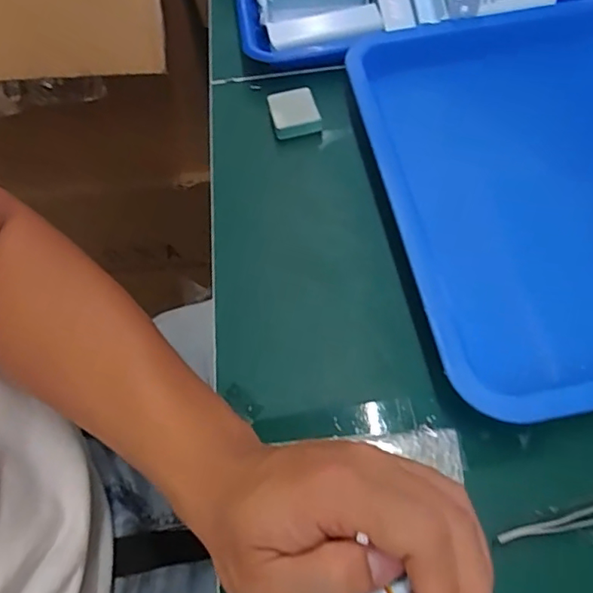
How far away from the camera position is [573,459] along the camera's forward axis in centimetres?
29.1

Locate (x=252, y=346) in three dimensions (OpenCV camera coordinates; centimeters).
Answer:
(-2.8, 3.1, 34.8)

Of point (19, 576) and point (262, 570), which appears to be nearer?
point (262, 570)

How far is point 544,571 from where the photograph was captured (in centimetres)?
27.2

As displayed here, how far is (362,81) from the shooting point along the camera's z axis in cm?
43.3

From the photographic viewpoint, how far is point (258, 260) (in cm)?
37.8

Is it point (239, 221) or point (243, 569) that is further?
point (239, 221)

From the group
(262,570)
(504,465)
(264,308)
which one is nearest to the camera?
(262,570)

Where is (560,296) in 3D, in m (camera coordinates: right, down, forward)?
(0.244, -0.001, 0.481)

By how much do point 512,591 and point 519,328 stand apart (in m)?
0.270

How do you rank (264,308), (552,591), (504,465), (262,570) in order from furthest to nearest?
(264,308), (504,465), (552,591), (262,570)

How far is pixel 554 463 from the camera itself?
0.958 feet

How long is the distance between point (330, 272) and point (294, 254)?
30 mm

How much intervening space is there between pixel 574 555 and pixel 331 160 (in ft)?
0.968

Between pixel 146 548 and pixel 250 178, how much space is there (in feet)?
0.906

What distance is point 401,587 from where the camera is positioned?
20.8 centimetres

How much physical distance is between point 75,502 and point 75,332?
11.0cm

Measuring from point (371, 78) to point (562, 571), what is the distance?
1.199 ft

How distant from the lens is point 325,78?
444 mm

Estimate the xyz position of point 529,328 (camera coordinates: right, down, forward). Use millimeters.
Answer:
(217, 29, 489)

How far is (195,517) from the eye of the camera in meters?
0.257

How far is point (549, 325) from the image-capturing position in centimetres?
48.4

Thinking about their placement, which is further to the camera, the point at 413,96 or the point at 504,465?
the point at 413,96
